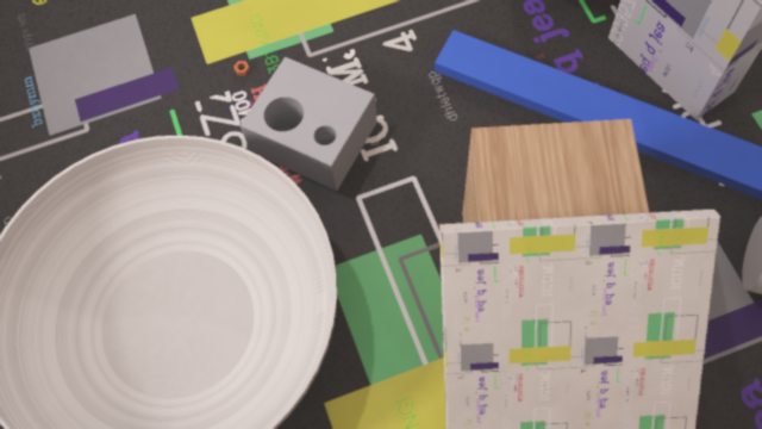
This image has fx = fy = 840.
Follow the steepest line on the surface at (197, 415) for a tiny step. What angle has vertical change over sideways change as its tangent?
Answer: 23 deg
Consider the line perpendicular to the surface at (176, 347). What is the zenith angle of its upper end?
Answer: 0 deg
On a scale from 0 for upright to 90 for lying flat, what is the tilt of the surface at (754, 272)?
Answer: 0 deg
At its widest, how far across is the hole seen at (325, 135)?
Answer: 0.6 inches
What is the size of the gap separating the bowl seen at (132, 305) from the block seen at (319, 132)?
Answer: 1.0 inches
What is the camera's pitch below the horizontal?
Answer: 65 deg
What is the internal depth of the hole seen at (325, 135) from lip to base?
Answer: 0.8 inches
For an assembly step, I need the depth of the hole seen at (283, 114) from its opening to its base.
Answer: 1.4 inches
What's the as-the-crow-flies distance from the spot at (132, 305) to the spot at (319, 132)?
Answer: 6.7 inches
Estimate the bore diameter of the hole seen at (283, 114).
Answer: 1.1 inches
